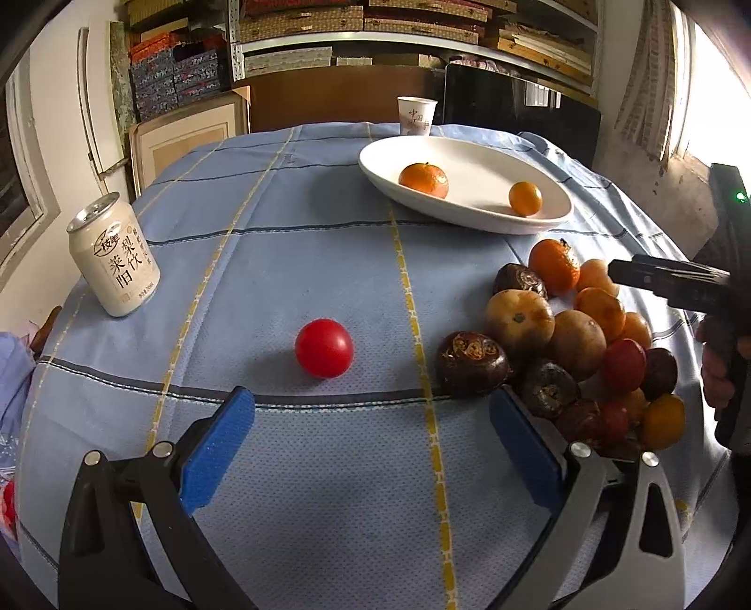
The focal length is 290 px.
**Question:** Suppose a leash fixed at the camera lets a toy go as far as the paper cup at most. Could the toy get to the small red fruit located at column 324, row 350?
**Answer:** yes

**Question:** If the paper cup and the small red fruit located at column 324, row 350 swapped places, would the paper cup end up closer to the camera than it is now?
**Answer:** yes

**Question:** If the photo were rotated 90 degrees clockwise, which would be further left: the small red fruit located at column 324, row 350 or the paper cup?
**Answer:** the small red fruit

